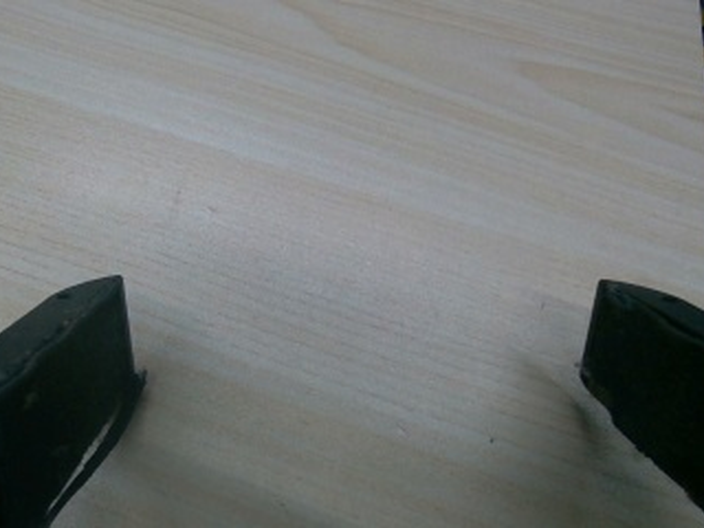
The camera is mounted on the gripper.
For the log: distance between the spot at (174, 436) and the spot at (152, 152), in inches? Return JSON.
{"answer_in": 3}
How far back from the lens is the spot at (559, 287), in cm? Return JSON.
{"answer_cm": 12}
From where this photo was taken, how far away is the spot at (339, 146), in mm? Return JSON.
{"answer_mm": 131}
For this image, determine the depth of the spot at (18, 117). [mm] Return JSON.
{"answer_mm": 123}
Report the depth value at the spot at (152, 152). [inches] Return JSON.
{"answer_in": 5}
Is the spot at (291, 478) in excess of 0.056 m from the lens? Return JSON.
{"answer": true}
